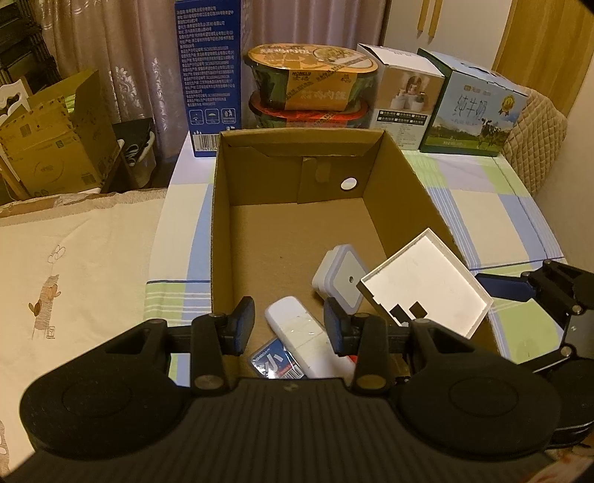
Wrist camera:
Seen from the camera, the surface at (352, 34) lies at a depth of 1.127 meters.
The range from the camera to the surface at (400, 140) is 0.503 meters.
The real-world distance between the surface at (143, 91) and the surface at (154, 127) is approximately 0.241 meters.
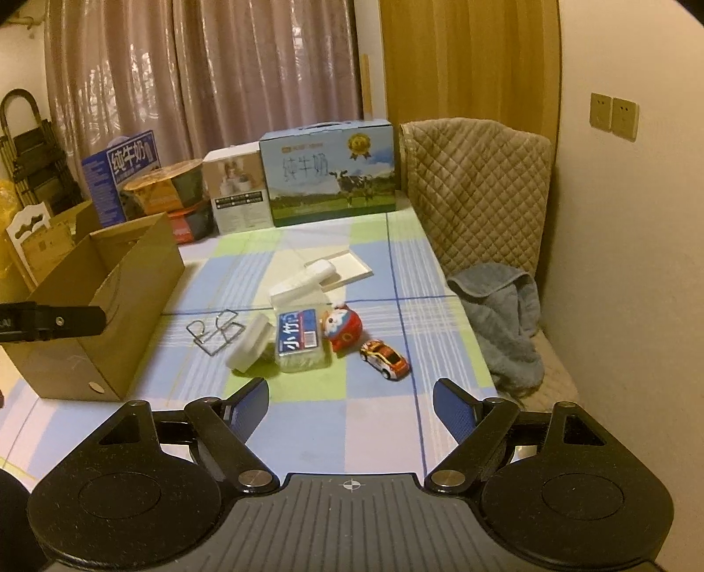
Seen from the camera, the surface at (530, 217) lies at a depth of 0.791 meters.
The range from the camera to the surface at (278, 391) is 0.363 meters.
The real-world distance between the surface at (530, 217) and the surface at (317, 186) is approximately 0.583 meters.
